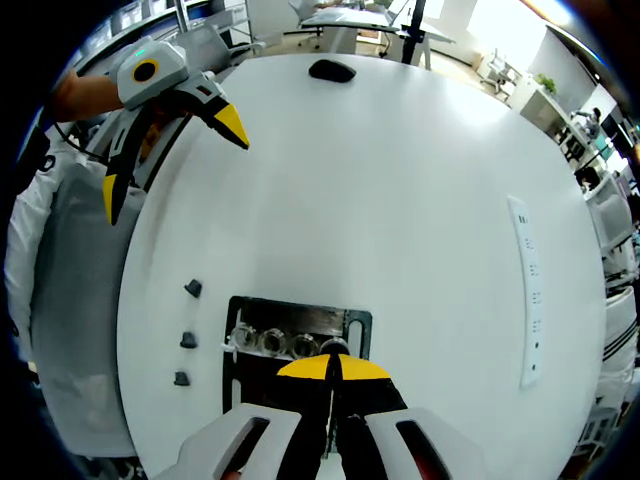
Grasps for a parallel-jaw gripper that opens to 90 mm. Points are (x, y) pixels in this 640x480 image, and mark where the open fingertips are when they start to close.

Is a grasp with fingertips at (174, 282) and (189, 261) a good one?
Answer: No

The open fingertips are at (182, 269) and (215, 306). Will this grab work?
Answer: Yes

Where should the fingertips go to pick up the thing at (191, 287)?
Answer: [[183, 305], [209, 270]]

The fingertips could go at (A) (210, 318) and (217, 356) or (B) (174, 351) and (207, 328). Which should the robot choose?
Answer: B

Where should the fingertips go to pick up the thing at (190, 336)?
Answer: [[186, 321], [193, 358]]

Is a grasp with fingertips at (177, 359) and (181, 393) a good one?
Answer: Yes

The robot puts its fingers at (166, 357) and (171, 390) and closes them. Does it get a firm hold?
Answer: No

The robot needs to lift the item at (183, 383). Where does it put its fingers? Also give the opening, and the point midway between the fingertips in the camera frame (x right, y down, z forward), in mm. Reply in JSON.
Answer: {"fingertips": [[169, 352], [199, 404]], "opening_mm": 66, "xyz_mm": [-159, 134, 162]}

